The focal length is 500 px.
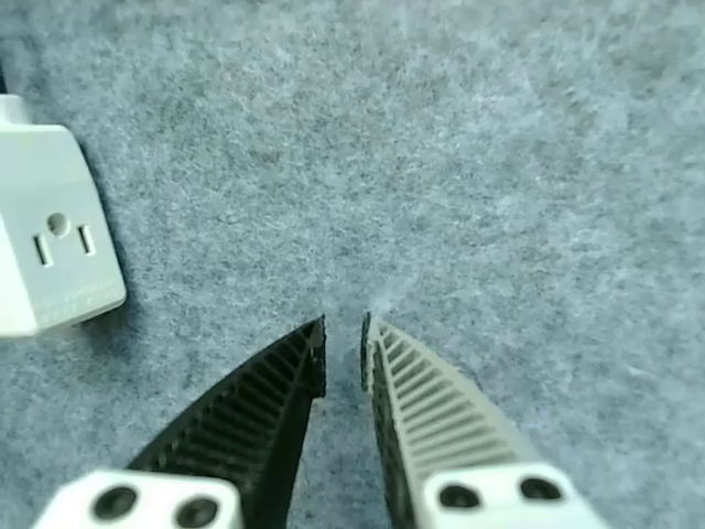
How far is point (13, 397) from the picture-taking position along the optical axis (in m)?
0.156

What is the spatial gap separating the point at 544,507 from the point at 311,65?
97mm

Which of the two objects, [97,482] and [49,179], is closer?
[97,482]

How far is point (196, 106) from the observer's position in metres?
0.121

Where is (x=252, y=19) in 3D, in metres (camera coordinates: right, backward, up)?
(-0.022, -0.113, 0.056)

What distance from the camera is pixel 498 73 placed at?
0.105 meters

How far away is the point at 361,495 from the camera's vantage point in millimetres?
138

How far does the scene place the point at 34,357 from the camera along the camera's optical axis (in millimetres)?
151

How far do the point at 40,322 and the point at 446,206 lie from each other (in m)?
0.094

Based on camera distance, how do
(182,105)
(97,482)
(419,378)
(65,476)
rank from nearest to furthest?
(97,482)
(419,378)
(182,105)
(65,476)

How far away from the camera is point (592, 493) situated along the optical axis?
0.122 meters

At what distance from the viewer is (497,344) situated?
0.119 metres

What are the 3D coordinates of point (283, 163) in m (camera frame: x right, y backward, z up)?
(-0.016, -0.119, 0.024)

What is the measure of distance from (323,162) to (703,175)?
80mm

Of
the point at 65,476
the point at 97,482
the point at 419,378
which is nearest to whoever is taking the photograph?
the point at 97,482

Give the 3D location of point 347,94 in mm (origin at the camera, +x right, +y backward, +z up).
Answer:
(-1, -112, 39)

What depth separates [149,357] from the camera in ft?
0.464

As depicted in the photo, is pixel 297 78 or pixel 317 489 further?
pixel 317 489

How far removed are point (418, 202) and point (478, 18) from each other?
0.040 m

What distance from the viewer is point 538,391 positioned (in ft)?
0.391

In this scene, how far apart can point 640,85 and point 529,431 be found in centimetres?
8.1

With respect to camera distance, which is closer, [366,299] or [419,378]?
[419,378]

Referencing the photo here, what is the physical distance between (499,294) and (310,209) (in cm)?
4.9
